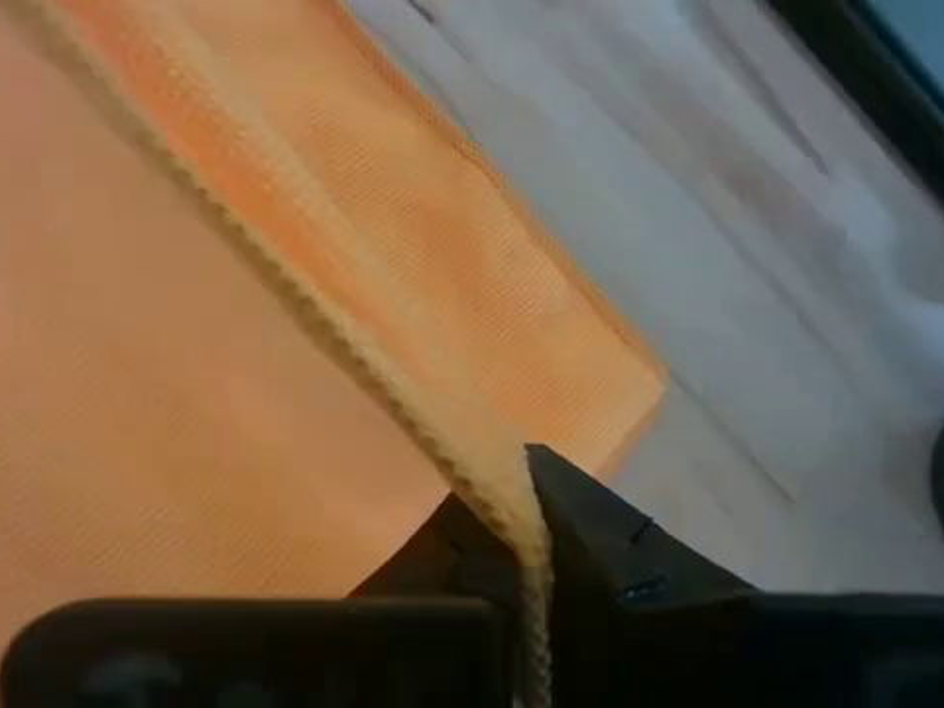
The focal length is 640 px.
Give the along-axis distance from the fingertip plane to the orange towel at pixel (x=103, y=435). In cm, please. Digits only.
4.3
